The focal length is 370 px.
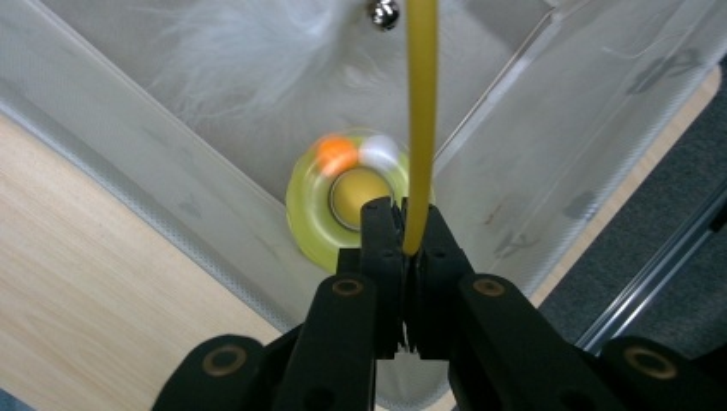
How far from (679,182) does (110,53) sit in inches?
52.10

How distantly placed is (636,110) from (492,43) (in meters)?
0.20

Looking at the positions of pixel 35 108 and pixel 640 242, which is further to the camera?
pixel 640 242

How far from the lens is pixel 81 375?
314 millimetres

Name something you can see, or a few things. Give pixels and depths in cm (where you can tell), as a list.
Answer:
- white ball (378,149)
- thin yellow rod (420,129)
- small metal bell (383,12)
- orange ball (338,154)
- white feather (249,52): 29.4 cm
- yellow ring toy (311,216)

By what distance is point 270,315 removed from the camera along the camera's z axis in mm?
119

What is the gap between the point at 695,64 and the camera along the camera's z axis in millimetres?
125

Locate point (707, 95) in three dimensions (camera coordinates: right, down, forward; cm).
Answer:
(30.3, -9.8, 32.5)

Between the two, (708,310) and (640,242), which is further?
(708,310)

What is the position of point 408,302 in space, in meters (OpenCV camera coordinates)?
(0.011, 0.023, 0.089)

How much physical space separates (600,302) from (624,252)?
15.9 centimetres

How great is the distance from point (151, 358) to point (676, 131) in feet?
1.65

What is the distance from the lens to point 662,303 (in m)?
1.13

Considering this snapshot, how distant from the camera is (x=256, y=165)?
0.30 m

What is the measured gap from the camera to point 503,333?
0.197ft

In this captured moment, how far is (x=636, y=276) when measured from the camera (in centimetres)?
107.5

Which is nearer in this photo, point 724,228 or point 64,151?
point 64,151

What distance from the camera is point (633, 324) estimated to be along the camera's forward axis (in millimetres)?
1129
